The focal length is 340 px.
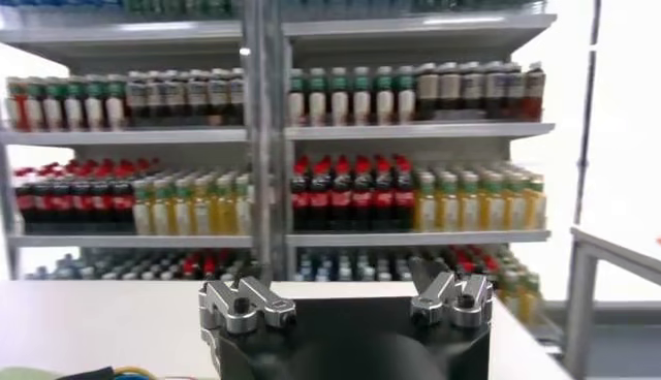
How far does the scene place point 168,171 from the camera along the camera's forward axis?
1.340 m

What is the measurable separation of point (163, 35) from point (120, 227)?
0.678 m

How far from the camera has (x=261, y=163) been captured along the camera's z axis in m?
1.029

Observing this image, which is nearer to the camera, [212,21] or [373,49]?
[212,21]

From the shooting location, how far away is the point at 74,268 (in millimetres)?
1299

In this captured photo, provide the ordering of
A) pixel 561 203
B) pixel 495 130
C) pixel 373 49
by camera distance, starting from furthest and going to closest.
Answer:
pixel 561 203 → pixel 373 49 → pixel 495 130

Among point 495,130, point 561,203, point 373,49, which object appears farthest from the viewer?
point 561,203

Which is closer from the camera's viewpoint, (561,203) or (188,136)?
(188,136)

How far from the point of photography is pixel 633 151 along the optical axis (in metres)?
1.618

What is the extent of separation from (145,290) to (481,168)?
111.0cm

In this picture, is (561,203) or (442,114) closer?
(442,114)

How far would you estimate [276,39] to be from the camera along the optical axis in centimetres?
105.7

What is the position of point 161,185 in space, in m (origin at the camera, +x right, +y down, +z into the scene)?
(-0.593, -0.030, 1.172)

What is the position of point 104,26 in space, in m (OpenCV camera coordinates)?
(-0.777, -0.567, 1.149)

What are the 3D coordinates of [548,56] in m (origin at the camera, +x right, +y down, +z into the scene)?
(0.931, -0.597, 1.473)

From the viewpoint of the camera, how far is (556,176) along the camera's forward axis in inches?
59.75

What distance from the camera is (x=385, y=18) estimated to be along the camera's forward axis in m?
1.141

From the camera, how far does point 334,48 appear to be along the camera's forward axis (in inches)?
50.95

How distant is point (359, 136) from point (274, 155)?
0.932ft

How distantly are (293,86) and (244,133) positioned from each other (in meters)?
0.226

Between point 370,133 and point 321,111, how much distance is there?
7.15 inches

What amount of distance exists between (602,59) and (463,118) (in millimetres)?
948

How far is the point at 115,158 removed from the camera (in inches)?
58.74
